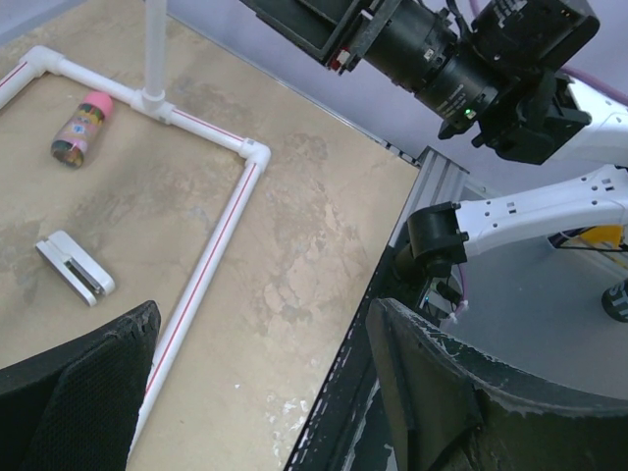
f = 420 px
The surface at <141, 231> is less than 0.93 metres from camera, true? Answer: Yes.
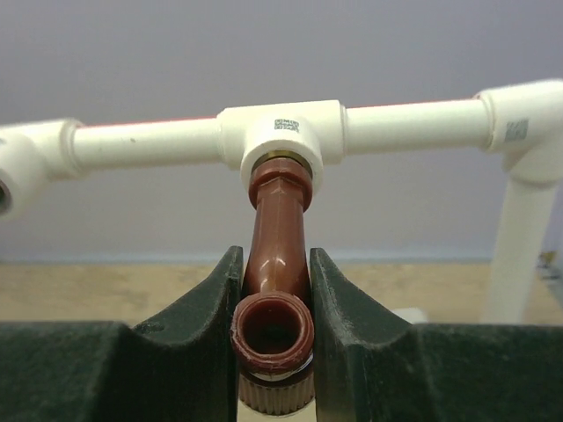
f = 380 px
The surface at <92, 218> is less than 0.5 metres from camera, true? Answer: No.
